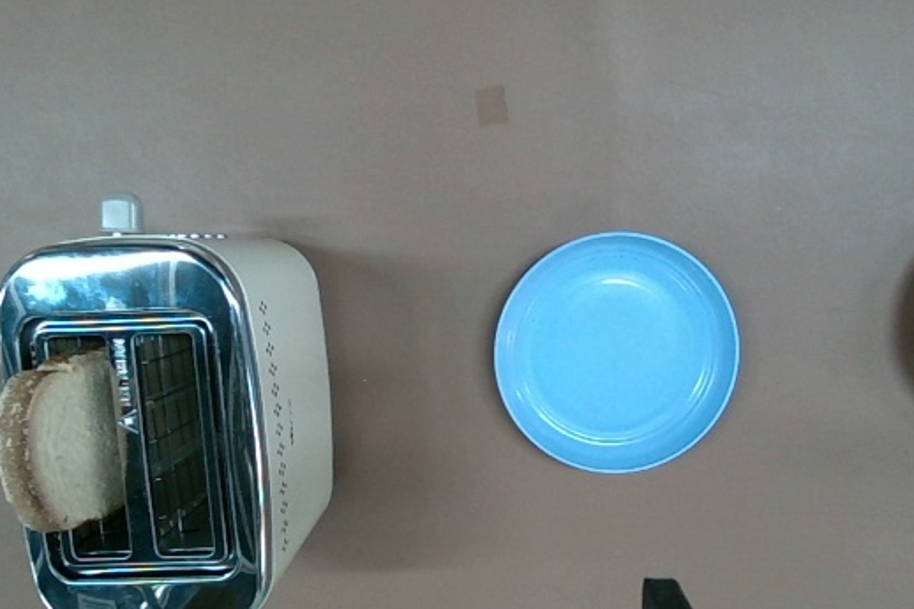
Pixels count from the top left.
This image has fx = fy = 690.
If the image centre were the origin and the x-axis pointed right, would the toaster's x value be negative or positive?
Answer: Negative.
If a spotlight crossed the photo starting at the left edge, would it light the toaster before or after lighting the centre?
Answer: Before.
